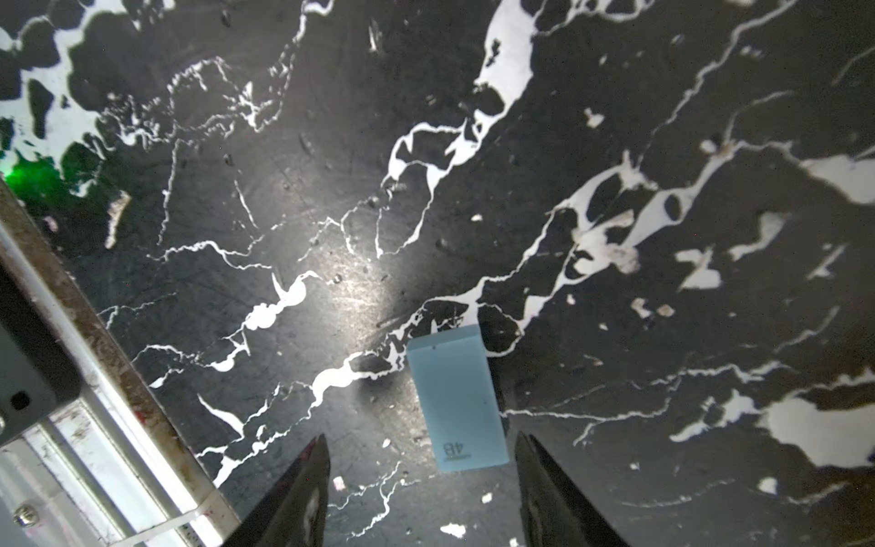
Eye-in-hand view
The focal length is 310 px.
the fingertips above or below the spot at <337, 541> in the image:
above
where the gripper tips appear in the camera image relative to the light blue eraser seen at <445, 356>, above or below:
below
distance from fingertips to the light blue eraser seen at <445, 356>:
0.028 m
